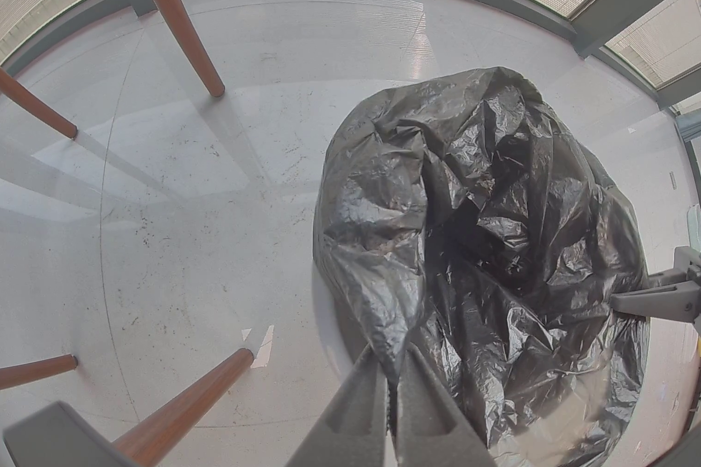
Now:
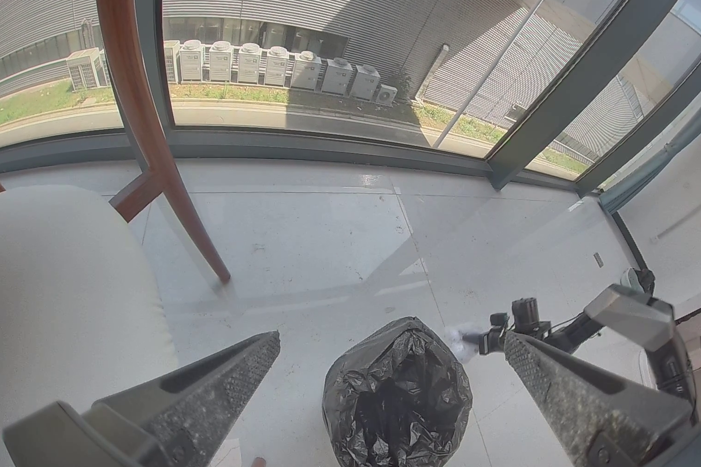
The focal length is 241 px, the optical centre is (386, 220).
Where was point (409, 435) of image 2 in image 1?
[506, 337]
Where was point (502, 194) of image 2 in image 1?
[586, 65]
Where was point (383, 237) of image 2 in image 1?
[445, 61]
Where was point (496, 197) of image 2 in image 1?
[581, 65]
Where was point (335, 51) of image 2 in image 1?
out of view
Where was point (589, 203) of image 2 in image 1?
[666, 121]
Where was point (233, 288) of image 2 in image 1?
[228, 105]
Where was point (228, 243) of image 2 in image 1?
[228, 55]
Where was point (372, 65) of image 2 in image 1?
out of view
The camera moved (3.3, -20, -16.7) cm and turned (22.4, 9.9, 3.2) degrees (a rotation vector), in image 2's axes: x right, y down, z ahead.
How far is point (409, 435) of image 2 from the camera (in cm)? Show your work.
In image 1: (506, 337)
Lens distortion: too large to triangulate
Depth by eye ≈ 29.1 cm
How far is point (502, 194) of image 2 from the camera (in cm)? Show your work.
In image 1: (586, 65)
Lens distortion: too large to triangulate
Depth by eye ≈ 119.4 cm
